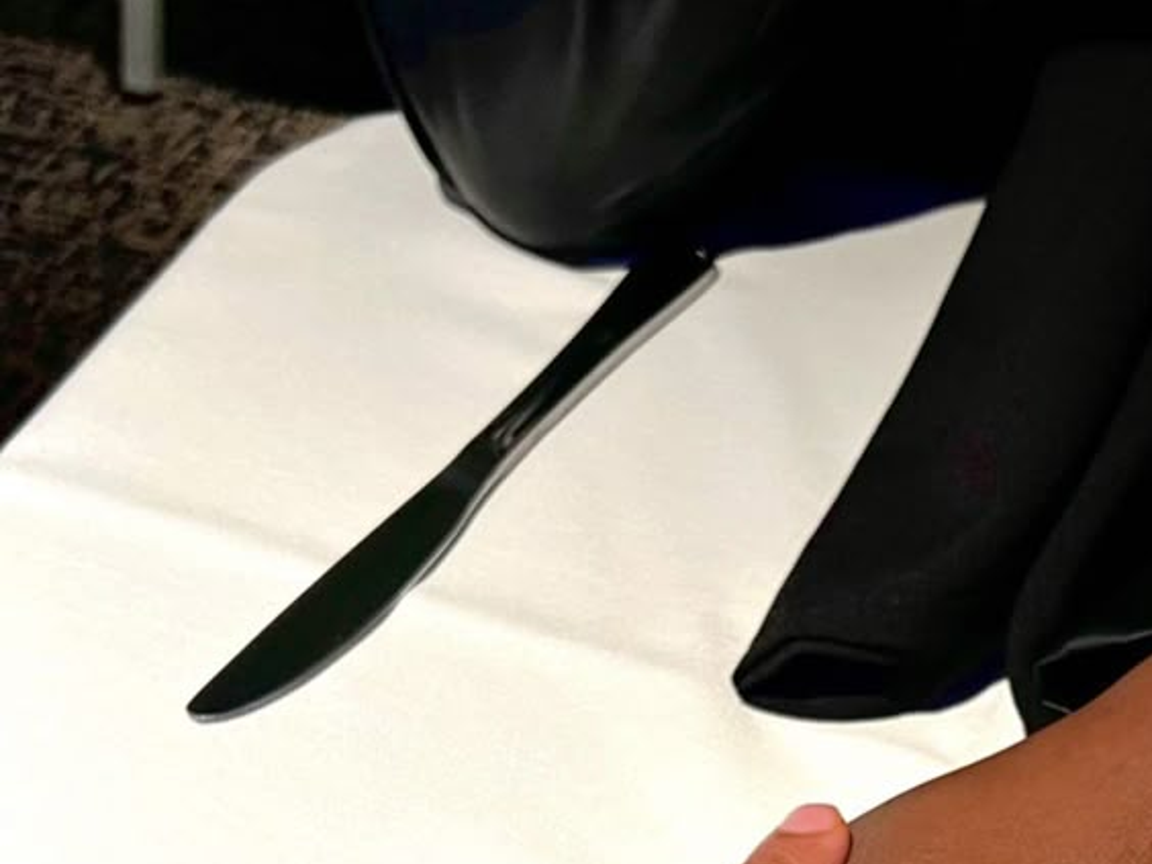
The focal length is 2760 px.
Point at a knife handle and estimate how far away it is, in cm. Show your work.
Location: (581, 364)
Edge pixels: (452, 489), (701, 250)
Span in pixels = √((701 - 452)² + (489 - 250)²) = 345 px
Physical span ≈ 9.0 cm
Distance = focal length · physical span / span in pixels = 2760 · 9.0 / 345 = 72.0 cm
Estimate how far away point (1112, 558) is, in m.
0.645
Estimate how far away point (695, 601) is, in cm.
67.3
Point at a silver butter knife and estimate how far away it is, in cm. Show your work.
Location: (448, 499)
Edge pixels: (197, 720), (701, 252)
Span in pixels = √((701 - 197)² + (720 - 252)²) = 688 px
Physical span ≈ 16.8 cm
Distance = focal length · physical span / span in pixels = 2760 · 16.8 / 688 = 67.4 cm
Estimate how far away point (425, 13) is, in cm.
69.1
